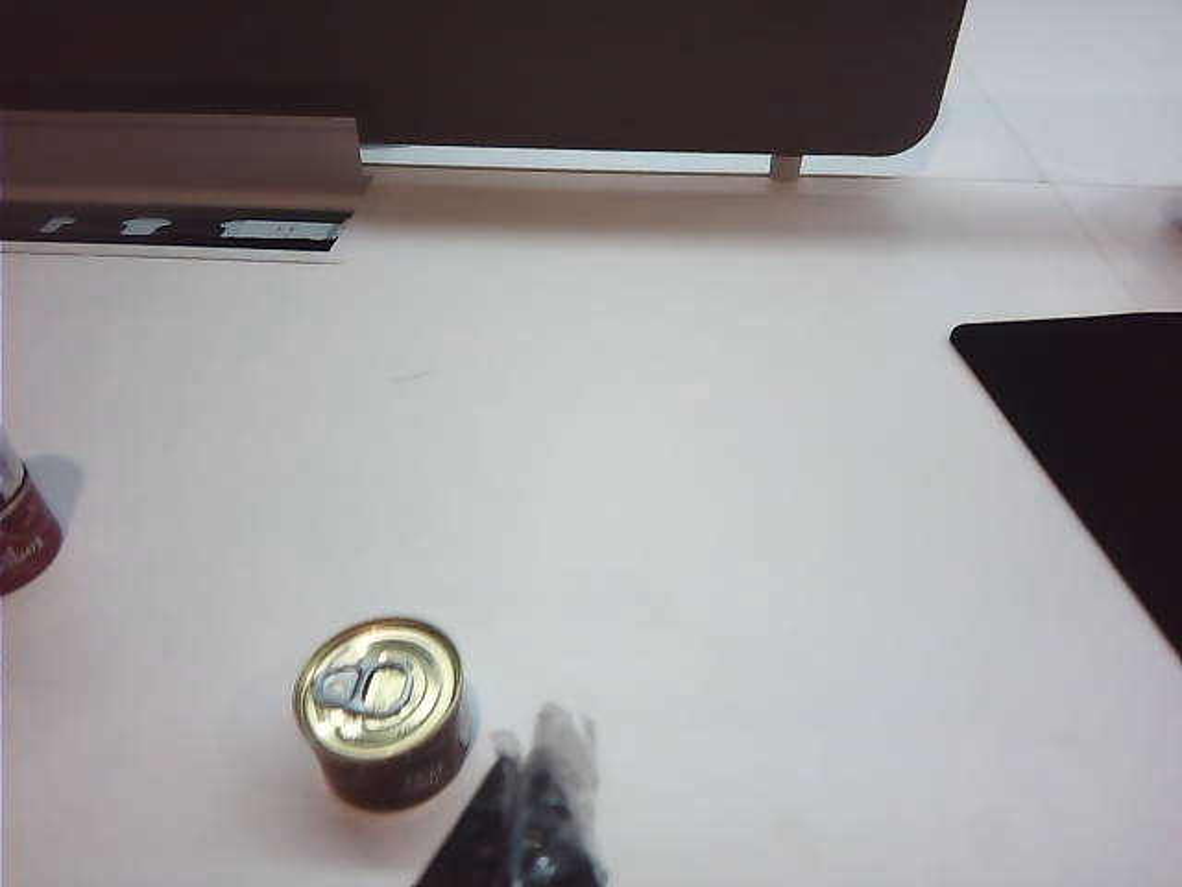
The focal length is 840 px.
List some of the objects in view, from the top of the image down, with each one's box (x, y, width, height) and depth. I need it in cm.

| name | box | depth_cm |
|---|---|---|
| black mat | [951, 314, 231, 342] | 44.7 |
| small tin can | [0, 429, 63, 166] | 35.2 |
| small tin can | [294, 617, 181, 192] | 27.2 |

